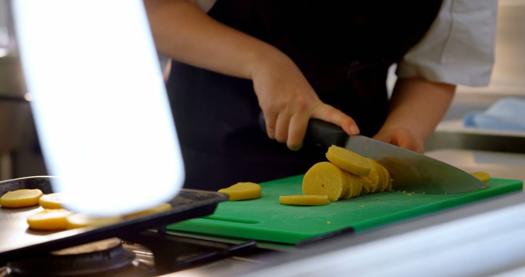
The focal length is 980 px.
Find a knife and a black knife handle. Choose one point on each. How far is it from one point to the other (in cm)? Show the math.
Knife: pixel (394, 162), depth ≈ 131.8 cm
Black knife handle: pixel (319, 132), depth ≈ 134.0 cm
Offset in the image plane ≈ 10.9 cm
Depth offset = 134.0 - 131.8 = 2.2 cm
Straight-line distance = √(offset in the image plane² + depth offset²) = √(10.9² + 2.2²) = 11.1 cm
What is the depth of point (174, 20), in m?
1.470
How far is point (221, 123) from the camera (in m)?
1.574
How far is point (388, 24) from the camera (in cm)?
158.3
